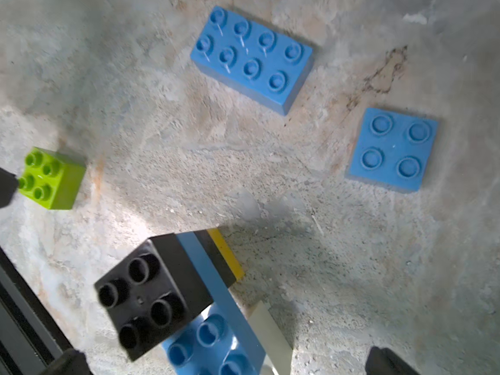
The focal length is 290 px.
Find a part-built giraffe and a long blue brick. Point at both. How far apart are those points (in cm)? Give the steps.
Part-built giraffe: pixel (203, 328), depth ≈ 11.5 cm
Long blue brick: pixel (253, 58), depth ≈ 15.5 cm
Gap across the image ≈ 11.9 cm
Depth gap = 15.5 - 11.5 = 4.0 cm
Distance = √(gap across the image² + depth gap²) = √(11.9² + 4.0²) = 12.6 cm
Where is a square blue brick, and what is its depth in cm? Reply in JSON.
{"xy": [392, 148], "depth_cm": 13.9}
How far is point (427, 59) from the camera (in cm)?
15.1
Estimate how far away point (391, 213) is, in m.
0.153
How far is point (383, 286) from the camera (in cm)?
15.4
